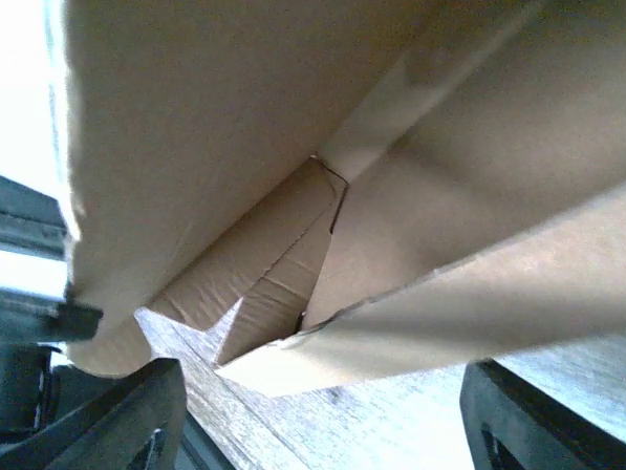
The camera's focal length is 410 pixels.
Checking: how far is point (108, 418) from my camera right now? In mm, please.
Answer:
69 mm.
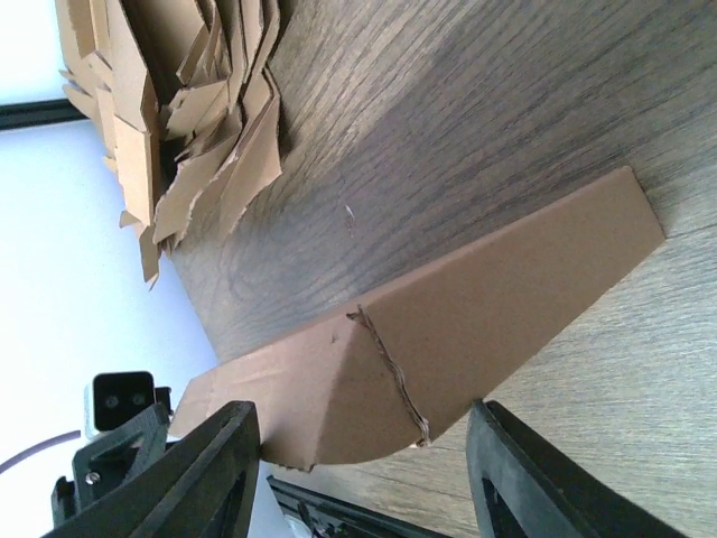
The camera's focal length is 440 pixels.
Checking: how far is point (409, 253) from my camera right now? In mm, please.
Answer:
267 mm.
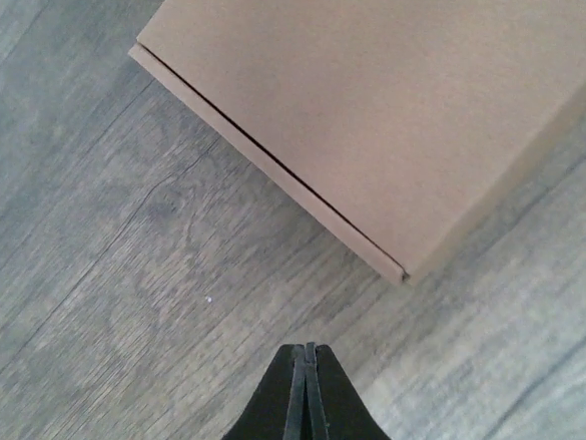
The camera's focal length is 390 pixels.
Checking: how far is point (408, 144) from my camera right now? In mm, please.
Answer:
115 mm.
